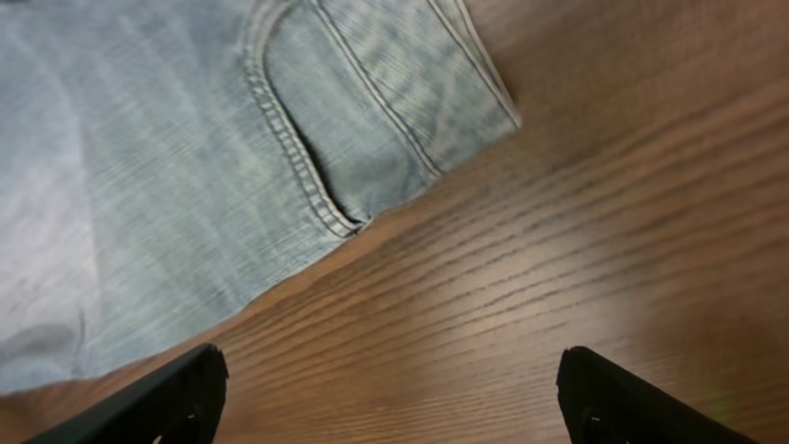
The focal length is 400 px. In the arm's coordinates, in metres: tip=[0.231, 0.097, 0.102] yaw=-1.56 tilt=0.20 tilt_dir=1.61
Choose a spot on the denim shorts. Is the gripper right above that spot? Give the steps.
Denim shorts: pixel (223, 125)
Going straight down, the gripper lands at: (438, 196)
Gap right in the picture: about -0.109 m
Gap up in the picture: about 0.031 m
Picture right, in the arm's axes = (cos(yaw), sin(yaw)) = (cos(-1.56), sin(-1.56)) = (0.011, -1.000)
Picture up, in the arm's axes = (-sin(yaw), cos(yaw)) = (1.000, 0.011)
Move = gap right * picture right + gap up * picture up = -0.109 * (0.011, -1.000) + 0.031 * (1.000, 0.011) = (0.030, 0.109) m
New position = tip + move = (0.231, 0.097) + (0.030, 0.109) = (0.261, 0.206) m
Length of the move = sqrt(0.030^2 + 0.109^2) = 0.113 m
Lined up (within 0.02 m)? 0.113 >= 0.02, so no
